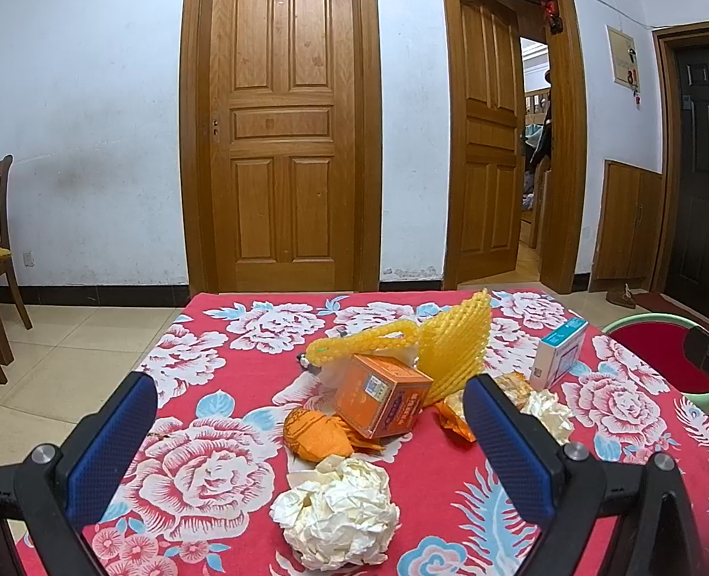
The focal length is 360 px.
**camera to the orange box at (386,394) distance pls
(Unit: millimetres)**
221 millimetres

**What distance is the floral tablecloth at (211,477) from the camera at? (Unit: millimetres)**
197 millimetres

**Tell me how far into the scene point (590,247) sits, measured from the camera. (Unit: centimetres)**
201.9 centimetres

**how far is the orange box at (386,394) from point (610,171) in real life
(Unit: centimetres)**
242.2 centimetres

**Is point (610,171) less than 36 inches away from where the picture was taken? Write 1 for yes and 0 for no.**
0

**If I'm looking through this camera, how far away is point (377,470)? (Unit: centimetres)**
16.8 centimetres

